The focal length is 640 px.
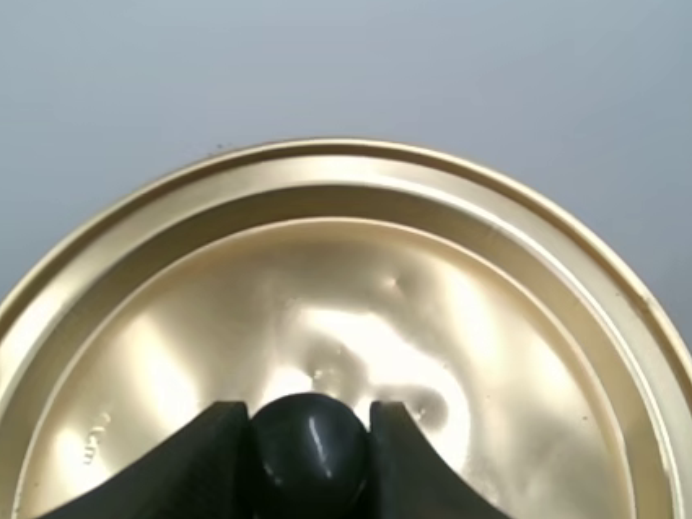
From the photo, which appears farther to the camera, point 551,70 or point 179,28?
point 551,70

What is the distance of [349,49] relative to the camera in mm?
390

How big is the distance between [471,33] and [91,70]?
0.229 metres

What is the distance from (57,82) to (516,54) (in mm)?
279

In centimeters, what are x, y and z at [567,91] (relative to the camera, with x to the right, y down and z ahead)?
(14.9, -11.3, 42.0)

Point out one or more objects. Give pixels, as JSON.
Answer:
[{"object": "lid", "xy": [497, 322]}]

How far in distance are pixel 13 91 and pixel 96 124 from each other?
0.045m

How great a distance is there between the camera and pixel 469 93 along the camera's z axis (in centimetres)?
40.8

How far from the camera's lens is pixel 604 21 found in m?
0.415

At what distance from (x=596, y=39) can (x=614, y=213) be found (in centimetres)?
11.9

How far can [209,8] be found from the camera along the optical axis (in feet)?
1.212

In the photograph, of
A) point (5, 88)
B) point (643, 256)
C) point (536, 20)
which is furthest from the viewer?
point (643, 256)

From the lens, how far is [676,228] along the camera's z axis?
1.472 ft

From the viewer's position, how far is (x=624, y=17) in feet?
1.368

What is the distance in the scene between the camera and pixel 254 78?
1.255 feet

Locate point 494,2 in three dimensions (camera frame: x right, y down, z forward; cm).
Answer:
(9.5, -16.4, 40.0)

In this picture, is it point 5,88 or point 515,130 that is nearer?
point 5,88

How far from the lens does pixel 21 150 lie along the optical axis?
364 mm
